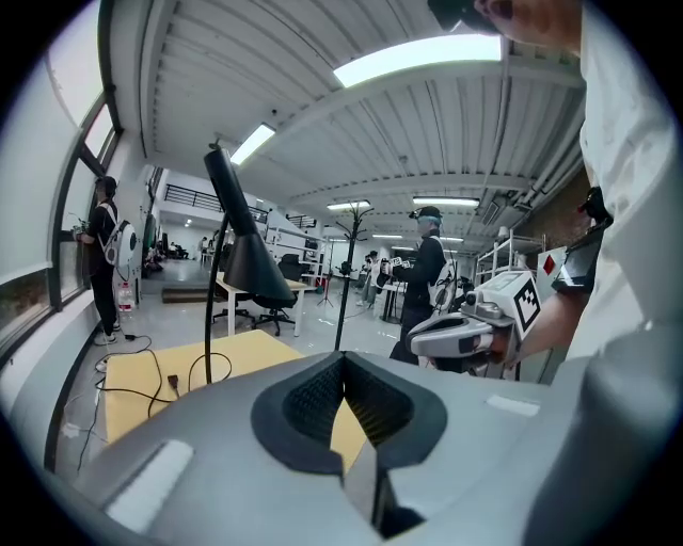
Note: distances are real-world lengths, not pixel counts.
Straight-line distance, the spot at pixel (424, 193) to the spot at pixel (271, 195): 4.06 meters.
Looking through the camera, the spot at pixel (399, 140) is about 1.79 meters away.
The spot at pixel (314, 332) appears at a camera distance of 2.37 meters.
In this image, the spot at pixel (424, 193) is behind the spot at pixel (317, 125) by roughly 1.46 meters.
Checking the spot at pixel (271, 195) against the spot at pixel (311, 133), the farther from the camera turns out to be the spot at pixel (271, 195).
